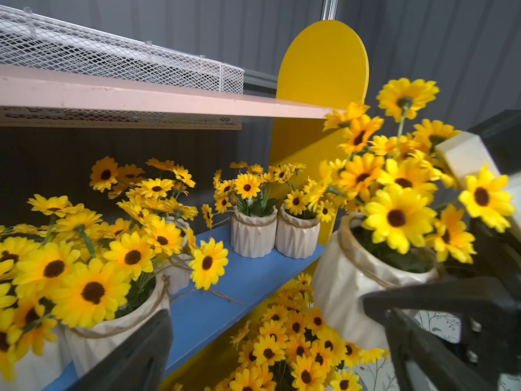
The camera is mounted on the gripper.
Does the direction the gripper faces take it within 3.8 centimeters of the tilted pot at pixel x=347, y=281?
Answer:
no
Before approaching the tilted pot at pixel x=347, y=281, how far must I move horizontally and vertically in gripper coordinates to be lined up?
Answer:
right: 4.9 centimeters, down: 3.4 centimeters
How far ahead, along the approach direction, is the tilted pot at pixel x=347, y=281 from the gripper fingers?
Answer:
~5.1 centimeters
